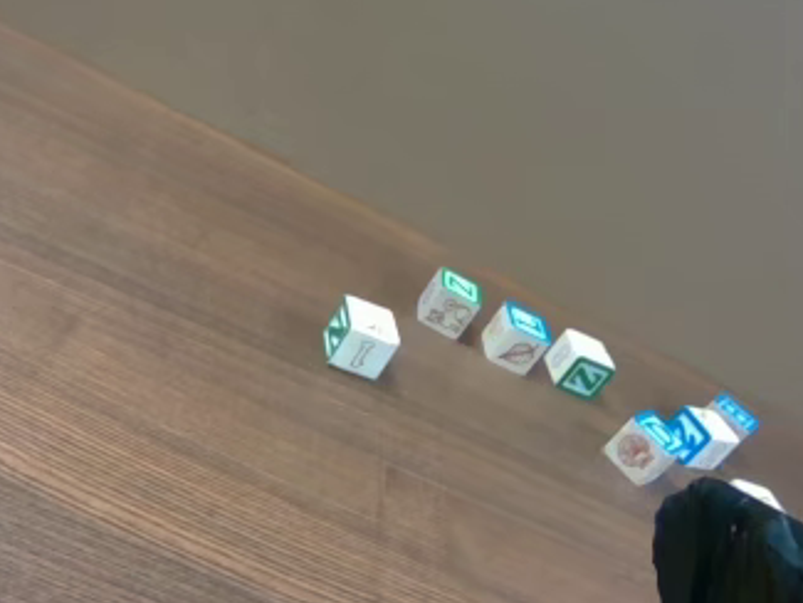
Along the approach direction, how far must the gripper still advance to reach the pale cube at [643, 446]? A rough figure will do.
Around 303 mm
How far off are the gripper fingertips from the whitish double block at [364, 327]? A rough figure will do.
Around 335 mm
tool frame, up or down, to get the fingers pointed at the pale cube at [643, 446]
Down
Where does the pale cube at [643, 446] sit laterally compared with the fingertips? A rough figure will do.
208 mm to the right
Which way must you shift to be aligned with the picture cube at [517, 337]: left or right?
Right
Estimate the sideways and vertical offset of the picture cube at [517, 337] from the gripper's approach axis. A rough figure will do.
142 mm to the right, 209 mm down
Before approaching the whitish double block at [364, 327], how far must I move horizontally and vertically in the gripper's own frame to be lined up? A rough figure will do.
38 mm to the right, 158 mm down
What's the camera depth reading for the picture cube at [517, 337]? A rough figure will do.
Around 511 mm
